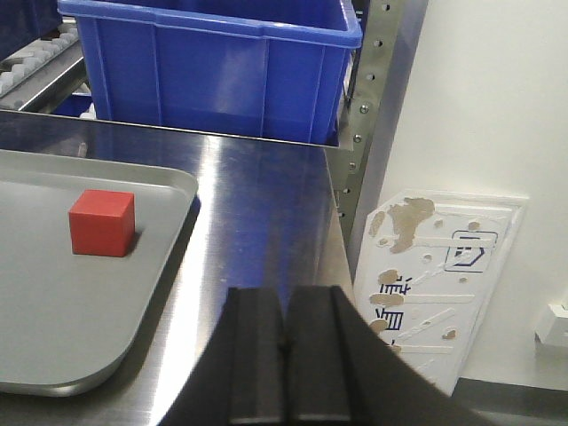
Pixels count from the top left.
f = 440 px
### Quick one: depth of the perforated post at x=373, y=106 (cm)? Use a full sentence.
The distance between the lens and the perforated post at x=373, y=106 is 69.7 centimeters.

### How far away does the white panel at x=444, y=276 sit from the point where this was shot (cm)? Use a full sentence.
The depth of the white panel at x=444, y=276 is 92.8 centimeters.

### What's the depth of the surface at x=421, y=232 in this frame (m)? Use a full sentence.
The z-distance from the camera to the surface at x=421, y=232 is 0.880 meters.

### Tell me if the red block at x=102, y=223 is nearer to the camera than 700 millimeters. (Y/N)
Y

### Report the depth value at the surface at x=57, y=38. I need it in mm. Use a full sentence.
The camera is separated from the surface at x=57, y=38 by 927 millimeters.

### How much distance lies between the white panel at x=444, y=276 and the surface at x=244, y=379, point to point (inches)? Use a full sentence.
Taking depth into account, the white panel at x=444, y=276 and the surface at x=244, y=379 are 36.5 inches apart.

